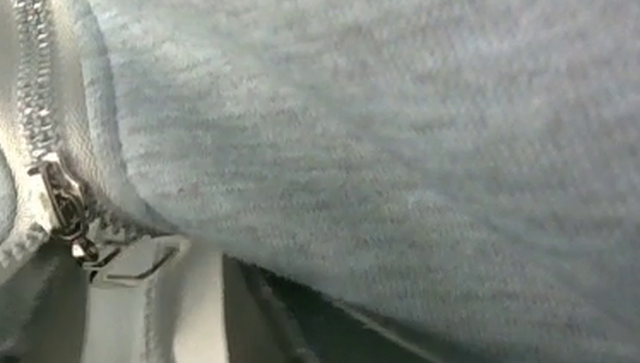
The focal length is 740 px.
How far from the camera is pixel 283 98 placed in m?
0.094

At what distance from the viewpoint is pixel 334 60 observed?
0.083 metres

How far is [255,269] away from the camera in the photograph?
11.3cm

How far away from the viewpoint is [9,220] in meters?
0.131

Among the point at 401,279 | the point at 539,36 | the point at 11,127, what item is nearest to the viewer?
the point at 539,36

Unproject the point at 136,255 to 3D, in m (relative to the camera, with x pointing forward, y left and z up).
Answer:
(0.145, 0.037, -0.015)

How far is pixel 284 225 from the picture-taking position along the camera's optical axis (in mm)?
103

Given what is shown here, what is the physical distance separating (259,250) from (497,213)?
3.7 cm

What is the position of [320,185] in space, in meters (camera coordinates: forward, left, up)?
(0.097, 0.000, -0.001)

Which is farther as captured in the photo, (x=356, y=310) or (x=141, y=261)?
(x=141, y=261)

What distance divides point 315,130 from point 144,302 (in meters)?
0.082

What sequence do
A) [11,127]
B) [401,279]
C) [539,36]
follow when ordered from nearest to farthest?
[539,36]
[401,279]
[11,127]

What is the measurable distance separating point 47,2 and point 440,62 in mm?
73

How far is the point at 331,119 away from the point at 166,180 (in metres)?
0.032

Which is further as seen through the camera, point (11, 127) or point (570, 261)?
point (11, 127)

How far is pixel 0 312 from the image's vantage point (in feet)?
0.299

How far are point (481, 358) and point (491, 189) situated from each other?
0.026m

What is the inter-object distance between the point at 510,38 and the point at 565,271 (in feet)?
0.084

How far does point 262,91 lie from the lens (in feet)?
0.316

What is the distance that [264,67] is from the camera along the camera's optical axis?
0.093 metres

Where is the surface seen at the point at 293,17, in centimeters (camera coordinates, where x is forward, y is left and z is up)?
(8.3, 0.3, 1.8)

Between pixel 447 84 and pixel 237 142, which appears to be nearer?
pixel 447 84

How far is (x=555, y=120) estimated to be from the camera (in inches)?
2.89
